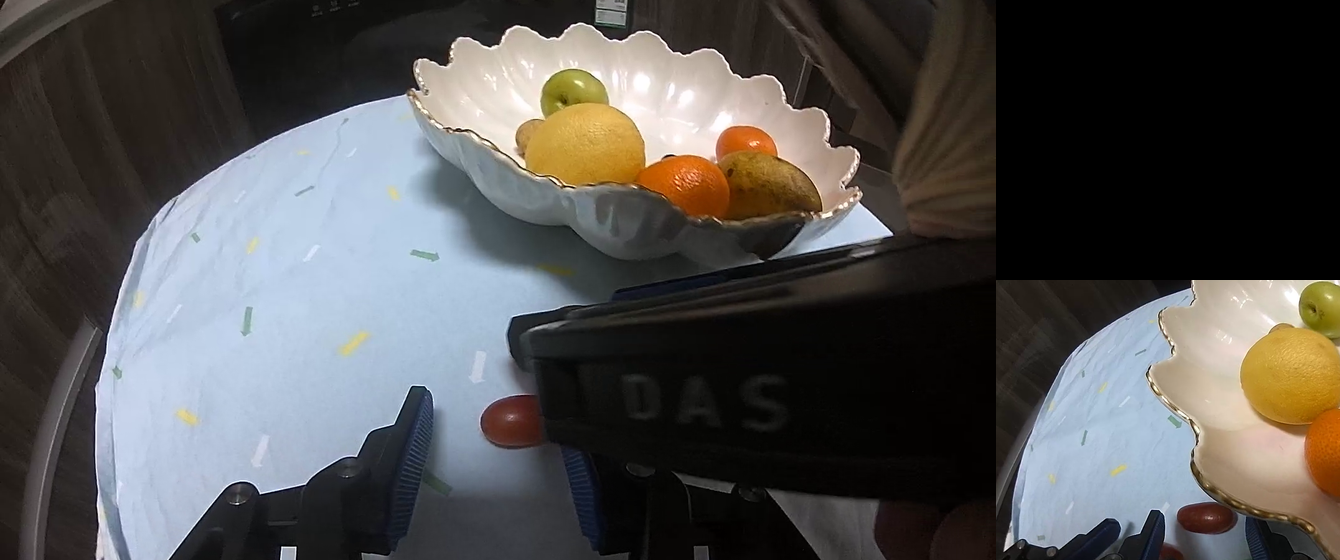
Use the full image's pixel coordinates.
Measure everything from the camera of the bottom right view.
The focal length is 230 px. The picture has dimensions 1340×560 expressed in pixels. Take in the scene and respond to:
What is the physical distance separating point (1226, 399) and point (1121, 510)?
108mm

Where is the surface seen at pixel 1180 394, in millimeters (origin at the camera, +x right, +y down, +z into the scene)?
(6, -12, 113)

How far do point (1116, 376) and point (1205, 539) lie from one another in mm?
196

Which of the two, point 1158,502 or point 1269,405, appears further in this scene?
point 1158,502

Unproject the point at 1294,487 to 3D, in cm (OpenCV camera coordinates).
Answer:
(5.5, 2.9, 8.8)

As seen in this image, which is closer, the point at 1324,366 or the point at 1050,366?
the point at 1324,366

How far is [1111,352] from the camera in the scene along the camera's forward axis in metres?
0.296

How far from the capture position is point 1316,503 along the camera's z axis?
7.5 centimetres

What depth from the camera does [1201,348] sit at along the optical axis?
0.152 m

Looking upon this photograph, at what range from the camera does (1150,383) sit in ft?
0.357

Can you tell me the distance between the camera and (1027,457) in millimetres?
256

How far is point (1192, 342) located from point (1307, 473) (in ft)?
0.354

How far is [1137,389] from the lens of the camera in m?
0.225

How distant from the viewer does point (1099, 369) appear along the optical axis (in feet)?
0.936

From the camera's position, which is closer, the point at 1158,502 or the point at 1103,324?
the point at 1158,502

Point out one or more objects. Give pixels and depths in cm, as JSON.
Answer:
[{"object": "green apple", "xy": [1328, 309], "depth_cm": 12.3}, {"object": "large yellow citrus", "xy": [1294, 376], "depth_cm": 9.4}]

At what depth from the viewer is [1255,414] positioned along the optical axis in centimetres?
13.5

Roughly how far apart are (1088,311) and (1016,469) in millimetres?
406
